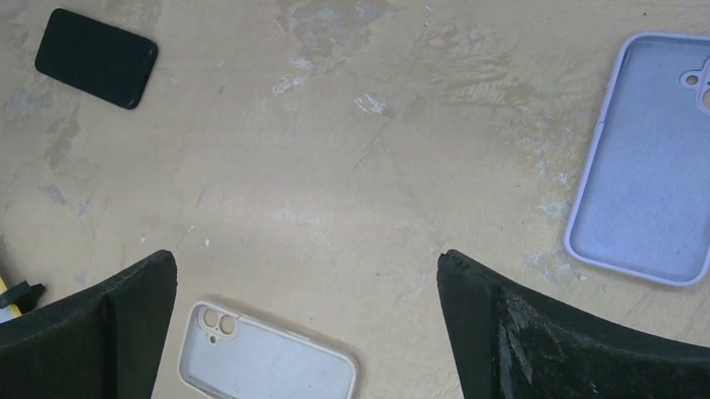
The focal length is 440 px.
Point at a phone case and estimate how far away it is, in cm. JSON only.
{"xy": [654, 187], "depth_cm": 27.4}
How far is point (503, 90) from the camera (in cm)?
31.2
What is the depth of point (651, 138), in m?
0.276
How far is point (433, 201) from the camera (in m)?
0.323
